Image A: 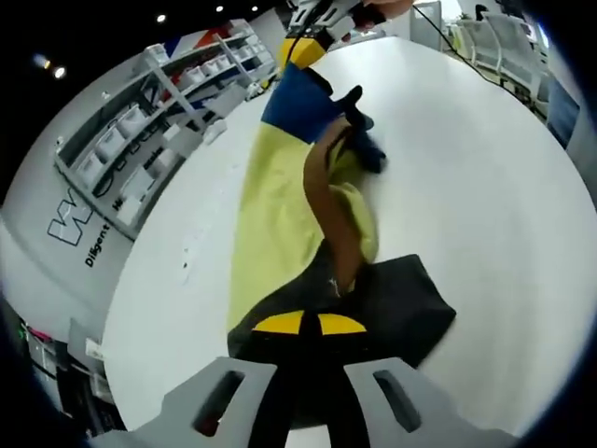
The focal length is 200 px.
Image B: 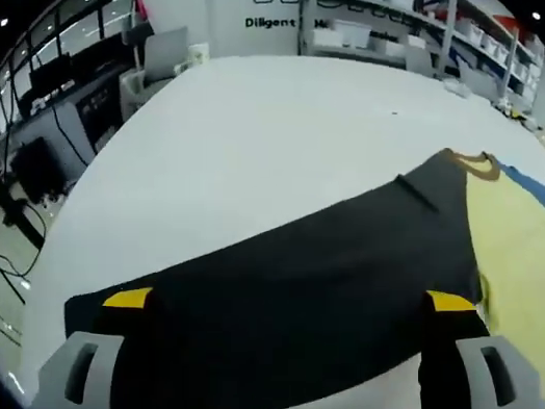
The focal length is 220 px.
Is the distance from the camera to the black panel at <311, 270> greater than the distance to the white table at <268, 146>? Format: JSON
{"result": false}

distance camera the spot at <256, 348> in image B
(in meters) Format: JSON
{"result_m": 0.097}

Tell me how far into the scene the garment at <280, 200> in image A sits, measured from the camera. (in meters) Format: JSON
{"result_m": 0.174}

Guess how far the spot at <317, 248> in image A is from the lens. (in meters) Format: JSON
{"result_m": 0.136}

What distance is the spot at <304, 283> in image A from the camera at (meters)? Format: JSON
{"result_m": 0.121}

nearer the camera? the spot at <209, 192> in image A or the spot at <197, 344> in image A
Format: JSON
{"result": "spot at <197, 344> in image A"}

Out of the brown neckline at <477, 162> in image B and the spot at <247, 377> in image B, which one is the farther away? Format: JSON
{"result": "brown neckline at <477, 162> in image B"}

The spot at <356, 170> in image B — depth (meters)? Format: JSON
{"result_m": 0.211}

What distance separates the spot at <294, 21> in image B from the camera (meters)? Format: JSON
{"result_m": 1.761}

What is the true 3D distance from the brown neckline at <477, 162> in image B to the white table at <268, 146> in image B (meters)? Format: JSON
{"result_m": 0.320}

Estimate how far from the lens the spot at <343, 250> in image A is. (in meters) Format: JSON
{"result_m": 0.125}

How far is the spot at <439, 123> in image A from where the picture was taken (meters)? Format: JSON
{"result_m": 0.191}

